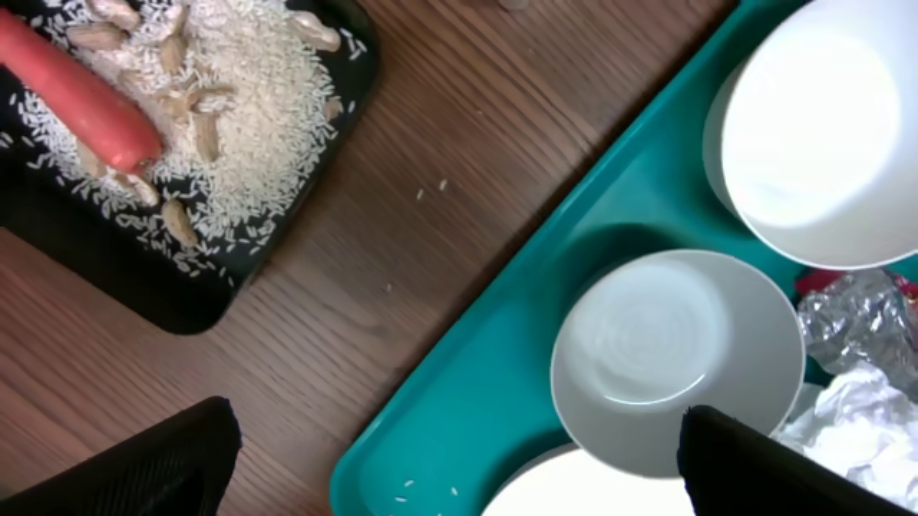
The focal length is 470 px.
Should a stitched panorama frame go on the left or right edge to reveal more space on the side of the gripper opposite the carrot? Right.
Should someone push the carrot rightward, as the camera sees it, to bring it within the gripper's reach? Yes.
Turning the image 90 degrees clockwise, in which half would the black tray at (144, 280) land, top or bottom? Top.
